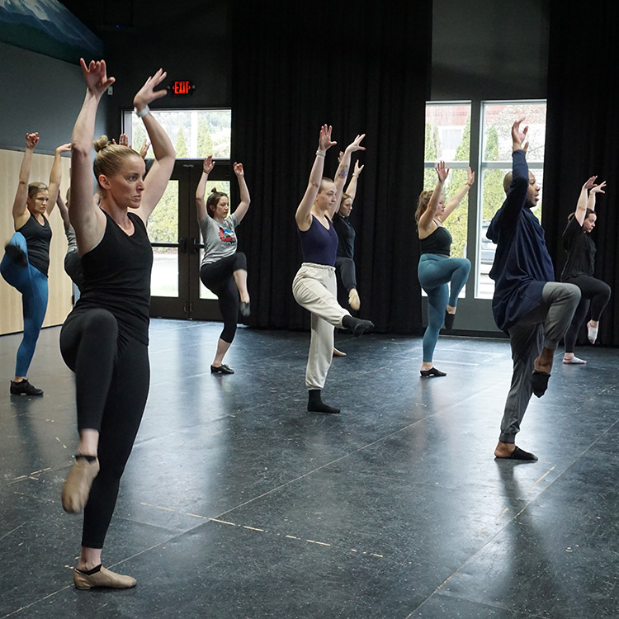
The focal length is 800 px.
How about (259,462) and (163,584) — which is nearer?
(163,584)

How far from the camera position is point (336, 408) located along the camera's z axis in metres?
5.35

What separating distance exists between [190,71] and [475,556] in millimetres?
8706

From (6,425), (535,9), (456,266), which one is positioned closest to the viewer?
(6,425)

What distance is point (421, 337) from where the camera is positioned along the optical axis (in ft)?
30.3

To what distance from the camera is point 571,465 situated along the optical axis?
416 centimetres

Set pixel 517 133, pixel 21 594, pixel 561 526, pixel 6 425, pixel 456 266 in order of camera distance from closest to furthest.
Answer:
pixel 21 594 → pixel 561 526 → pixel 517 133 → pixel 6 425 → pixel 456 266

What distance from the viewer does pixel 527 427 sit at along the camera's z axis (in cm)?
494

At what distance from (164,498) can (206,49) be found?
7947mm

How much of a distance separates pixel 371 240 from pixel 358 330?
5.02 meters

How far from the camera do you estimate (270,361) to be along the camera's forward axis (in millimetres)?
7387

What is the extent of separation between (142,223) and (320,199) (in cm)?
261

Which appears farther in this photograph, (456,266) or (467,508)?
(456,266)

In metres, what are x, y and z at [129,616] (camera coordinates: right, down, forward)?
(-0.55, 0.94, 2.46)

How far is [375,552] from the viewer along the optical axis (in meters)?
2.99

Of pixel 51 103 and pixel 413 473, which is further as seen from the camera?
pixel 51 103

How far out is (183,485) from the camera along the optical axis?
12.3 feet

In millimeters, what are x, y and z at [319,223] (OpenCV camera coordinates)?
(66, -548, 5090)

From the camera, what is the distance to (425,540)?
3119 millimetres

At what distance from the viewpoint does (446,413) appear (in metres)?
5.32

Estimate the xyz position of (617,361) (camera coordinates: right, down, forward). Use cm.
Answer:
(296, 50, 769)

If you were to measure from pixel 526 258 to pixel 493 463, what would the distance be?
1.08 m

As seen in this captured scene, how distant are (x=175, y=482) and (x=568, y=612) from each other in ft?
6.36
